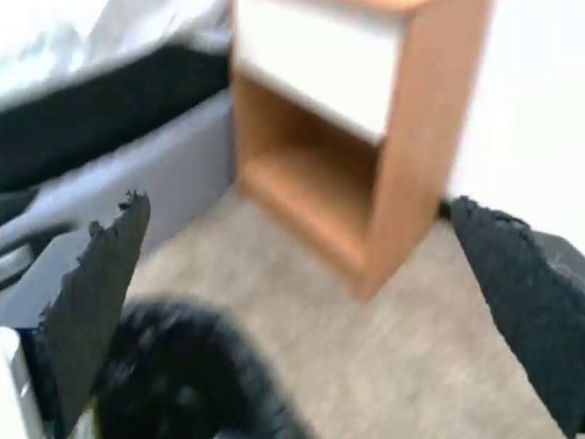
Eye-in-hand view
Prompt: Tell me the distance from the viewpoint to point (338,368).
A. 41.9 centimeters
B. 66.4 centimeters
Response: B. 66.4 centimeters

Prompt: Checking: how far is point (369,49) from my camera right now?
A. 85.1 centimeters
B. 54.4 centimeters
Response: B. 54.4 centimeters

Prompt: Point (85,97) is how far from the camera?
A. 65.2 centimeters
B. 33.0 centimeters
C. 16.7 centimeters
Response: A. 65.2 centimeters

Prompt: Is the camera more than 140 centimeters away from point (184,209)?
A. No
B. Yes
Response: A. No

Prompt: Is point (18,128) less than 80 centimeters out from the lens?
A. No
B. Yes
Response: B. Yes

